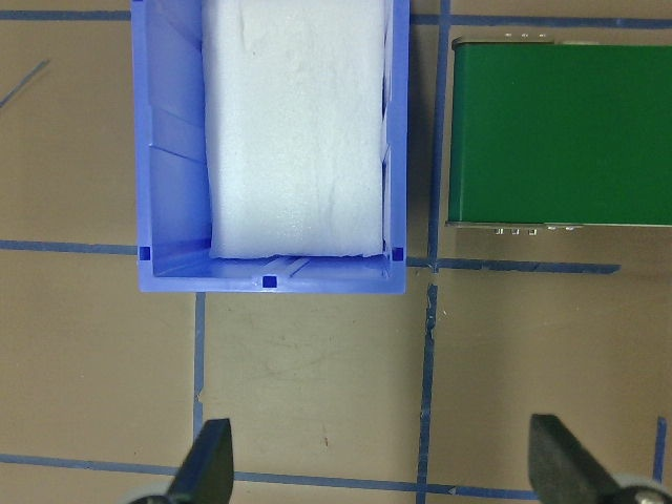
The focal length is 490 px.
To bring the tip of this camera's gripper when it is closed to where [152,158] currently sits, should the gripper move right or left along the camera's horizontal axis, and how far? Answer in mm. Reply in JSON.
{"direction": "left", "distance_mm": 153}

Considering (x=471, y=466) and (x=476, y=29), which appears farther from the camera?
(x=471, y=466)

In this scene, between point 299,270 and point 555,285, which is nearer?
point 299,270

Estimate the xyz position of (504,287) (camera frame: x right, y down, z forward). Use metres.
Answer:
(0.166, 0.033, 0.490)

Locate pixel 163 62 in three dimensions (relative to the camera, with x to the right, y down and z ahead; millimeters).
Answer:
(-139, -152, 386)

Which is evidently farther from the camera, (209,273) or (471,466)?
(471,466)

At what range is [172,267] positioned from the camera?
395mm

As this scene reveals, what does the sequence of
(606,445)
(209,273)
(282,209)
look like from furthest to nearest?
1. (606,445)
2. (282,209)
3. (209,273)

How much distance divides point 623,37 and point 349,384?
43.5 centimetres

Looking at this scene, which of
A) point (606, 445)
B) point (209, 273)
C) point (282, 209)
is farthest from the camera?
point (606, 445)

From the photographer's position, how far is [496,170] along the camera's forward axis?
1.339 ft

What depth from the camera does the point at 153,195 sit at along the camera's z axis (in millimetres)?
369

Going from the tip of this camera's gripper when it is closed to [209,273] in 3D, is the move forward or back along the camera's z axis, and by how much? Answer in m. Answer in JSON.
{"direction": "forward", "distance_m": 0.224}

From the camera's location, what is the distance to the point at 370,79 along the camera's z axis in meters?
0.450

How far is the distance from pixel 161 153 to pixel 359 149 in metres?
0.176

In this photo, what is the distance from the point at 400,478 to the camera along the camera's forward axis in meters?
0.511

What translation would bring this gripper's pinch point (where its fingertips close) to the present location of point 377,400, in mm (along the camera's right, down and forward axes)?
(28, 95, 346)

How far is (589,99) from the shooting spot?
0.402 metres

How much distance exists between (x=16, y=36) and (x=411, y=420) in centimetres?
56.9

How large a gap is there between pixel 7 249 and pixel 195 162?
0.805ft

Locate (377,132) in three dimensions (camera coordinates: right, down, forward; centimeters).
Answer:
(3.6, -11.3, 45.3)

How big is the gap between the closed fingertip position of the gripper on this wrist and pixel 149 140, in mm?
290

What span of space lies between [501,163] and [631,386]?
0.908ft

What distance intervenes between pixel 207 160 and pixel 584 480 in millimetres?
417

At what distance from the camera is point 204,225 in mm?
463

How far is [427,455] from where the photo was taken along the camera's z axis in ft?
1.665

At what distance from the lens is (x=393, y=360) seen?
502mm
